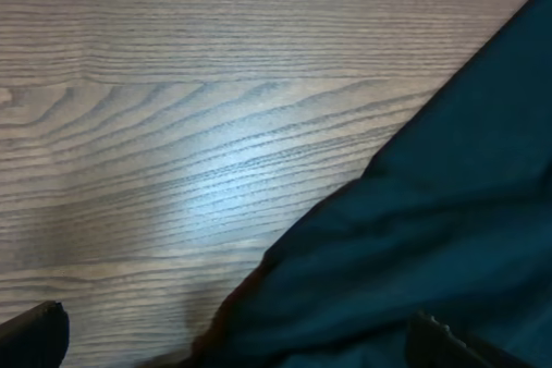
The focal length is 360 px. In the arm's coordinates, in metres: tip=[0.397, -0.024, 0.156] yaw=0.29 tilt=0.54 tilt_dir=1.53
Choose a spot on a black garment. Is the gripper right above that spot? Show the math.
Black garment: pixel (448, 235)
Spot straight below the gripper: (194, 253)
Offset right in the image ≈ 0.192 m
Offset up in the image ≈ 0.015 m
Image right, in the arm's axes = (cos(yaw), sin(yaw)) = (cos(0.29), sin(0.29)) = (0.958, 0.286)
Image up, in the arm's axes = (-sin(yaw), cos(yaw)) = (-0.286, 0.958)
Move = offset right * image right + offset up * image up = 0.192 * (0.958, 0.286) + 0.015 * (-0.286, 0.958) = (0.180, 0.069) m
Target = tip + move = (0.397, -0.024) + (0.180, 0.069) = (0.577, 0.045) m
Distance to move = sqrt(0.180^2 + 0.069^2) = 0.193 m
Lined up (within 0.02 m)? 0.193 >= 0.02, so no
